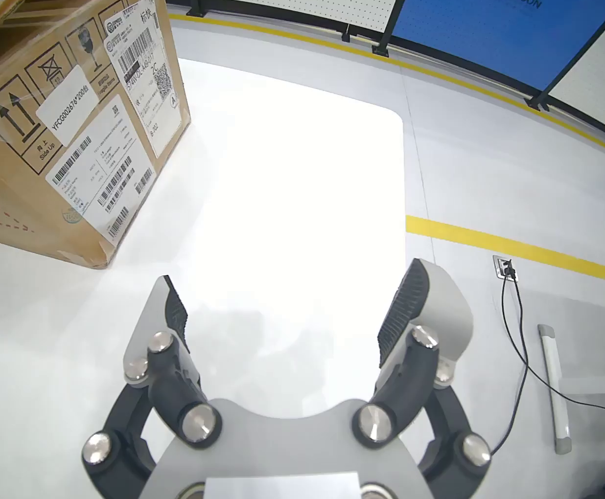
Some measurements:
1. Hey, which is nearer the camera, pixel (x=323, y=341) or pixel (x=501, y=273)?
pixel (x=323, y=341)
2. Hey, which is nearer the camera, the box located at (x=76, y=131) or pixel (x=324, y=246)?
box located at (x=76, y=131)
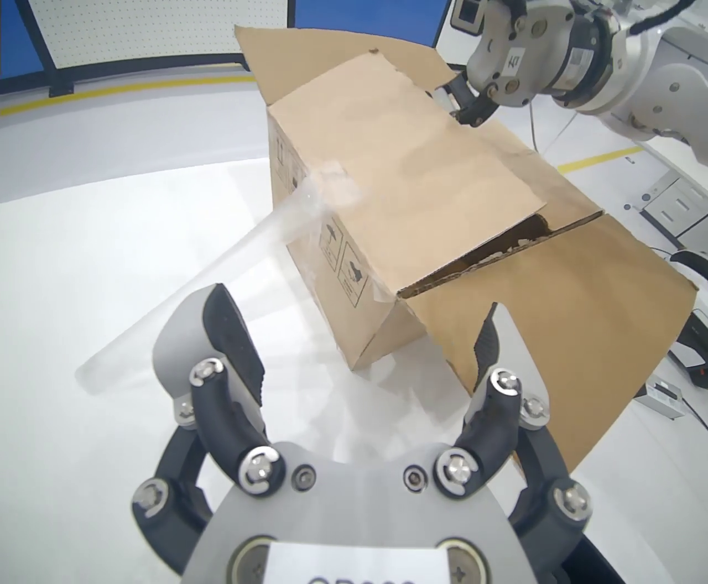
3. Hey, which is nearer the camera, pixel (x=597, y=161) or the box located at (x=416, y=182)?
box located at (x=416, y=182)
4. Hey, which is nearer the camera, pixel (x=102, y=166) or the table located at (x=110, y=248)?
table located at (x=110, y=248)
